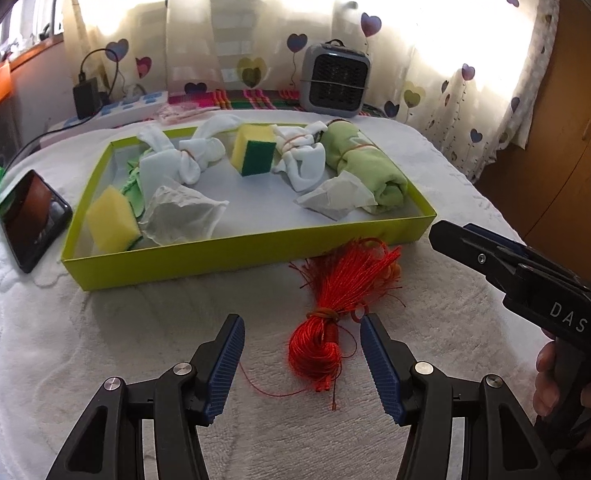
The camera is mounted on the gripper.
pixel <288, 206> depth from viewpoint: 8.1 inches
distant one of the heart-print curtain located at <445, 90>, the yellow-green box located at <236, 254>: the heart-print curtain
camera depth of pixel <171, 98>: 15.5 inches
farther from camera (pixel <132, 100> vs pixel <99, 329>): pixel <132, 100>
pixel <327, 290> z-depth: 5.8 inches
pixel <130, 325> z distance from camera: 4.9 inches
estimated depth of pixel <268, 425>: 4.1 inches
